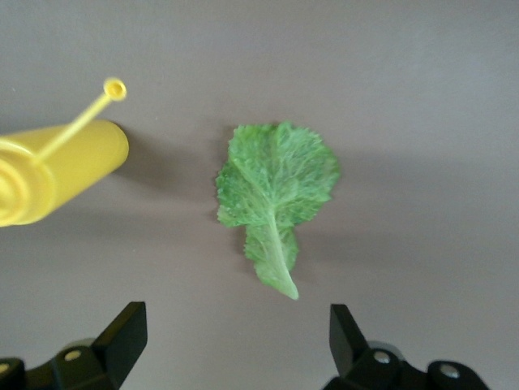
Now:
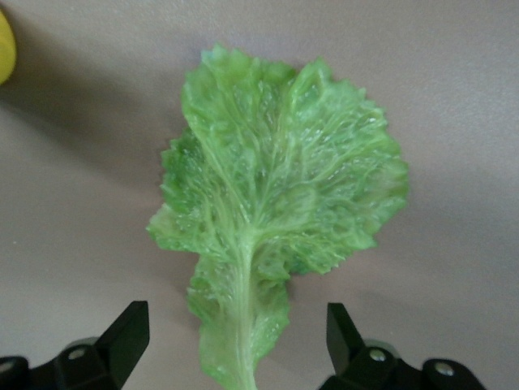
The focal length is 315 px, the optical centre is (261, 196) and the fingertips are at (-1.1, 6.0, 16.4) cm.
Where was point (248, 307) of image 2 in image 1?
[279, 243]
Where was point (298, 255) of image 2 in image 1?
[294, 214]
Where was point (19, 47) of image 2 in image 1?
[129, 143]
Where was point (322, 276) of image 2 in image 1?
[309, 222]
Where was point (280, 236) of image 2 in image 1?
[284, 206]
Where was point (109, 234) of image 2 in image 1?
[190, 230]
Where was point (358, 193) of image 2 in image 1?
[317, 176]
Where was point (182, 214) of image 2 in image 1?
[231, 208]
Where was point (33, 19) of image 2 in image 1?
[136, 128]
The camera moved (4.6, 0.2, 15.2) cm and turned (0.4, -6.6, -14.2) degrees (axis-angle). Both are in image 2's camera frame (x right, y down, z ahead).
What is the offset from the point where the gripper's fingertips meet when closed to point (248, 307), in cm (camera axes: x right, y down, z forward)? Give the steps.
Same point in image 1: (279, 243)
Lens distortion: small
Corrected for the turn = (279, 243) rotated by (-0.4, 6.6, 14.2) degrees = (303, 253)
Disparity in x = 303 − 248 = 55 px
Pixels from centre = 303 − 261 = 42 px
Depth = (focal length × move right − pixels from centre × move ahead) ÷ disparity = (315 × 4.6 − 42 × 15.2) ÷ 55 = (1449 − 638.4) ÷ 55 = 810.6 ÷ 55 = 14.7 cm
Right of the camera = (x − centre x) × depth ÷ focal length = (248 − 261) × 14.7 ÷ 315 = -0.6 cm
Down from the camera = (y − centre y) × depth ÷ focal length = (307 − 196) × 14.7 ÷ 315 = 5.2 cm
Offset = (right, down, depth) − fingertips = (-0.6, 5.2, 14.7) − (-1.1, 6.0, 16.4) = (0.5, -0.8, -1.7) cm
Between the fingers? yes
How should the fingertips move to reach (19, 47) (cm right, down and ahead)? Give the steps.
Same point in image 1: (129, 143)
Lens distortion: small
Corrected for the turn = (129, 143) rotated by (-0.4, 6.6, 14.2) degrees = (185, 122)
Disparity in x = 185 − 19 = 166 px
Pixels from centre = 185 − 261 = -76 px
Depth = (focal length × move right − pixels from centre × move ahead) ÷ disparity = (315 × 4.6 − (-76) × 15.2) ÷ 166 = (1449 − (-1155.2)) ÷ 166 = 2604.2 ÷ 166 = 15.7 cm
Right of the camera ≈ -12.2 cm
Down from the camera ≈ -7.5 cm
Offset = (right, down, depth) − fingertips = (-12.2, -7.5, 15.7) − (-1.1, 6.0, 16.4) = (-11.1, -13.5, -0.7) cm
Between the fingers? no
